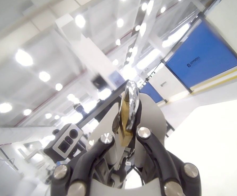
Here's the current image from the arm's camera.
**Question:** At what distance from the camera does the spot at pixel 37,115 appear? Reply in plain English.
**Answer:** Around 18.2ft.

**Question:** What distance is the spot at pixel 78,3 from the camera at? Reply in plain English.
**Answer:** 9.6ft or so.

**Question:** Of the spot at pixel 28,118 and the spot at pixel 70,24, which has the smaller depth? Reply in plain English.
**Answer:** The spot at pixel 70,24, by the look of it.

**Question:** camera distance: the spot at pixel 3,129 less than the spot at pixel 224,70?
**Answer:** no

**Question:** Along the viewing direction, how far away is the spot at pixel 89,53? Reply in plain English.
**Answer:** I'd say 10.8ft.

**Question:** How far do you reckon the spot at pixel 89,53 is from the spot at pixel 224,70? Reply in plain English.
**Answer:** About 9.7ft apart.

